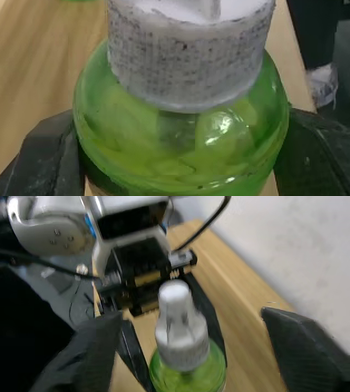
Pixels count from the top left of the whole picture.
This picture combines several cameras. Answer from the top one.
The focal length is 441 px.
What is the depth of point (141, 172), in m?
0.07
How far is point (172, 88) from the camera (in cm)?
6.4
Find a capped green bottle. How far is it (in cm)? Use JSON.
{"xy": [174, 154], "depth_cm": 7.1}
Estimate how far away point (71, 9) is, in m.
0.35
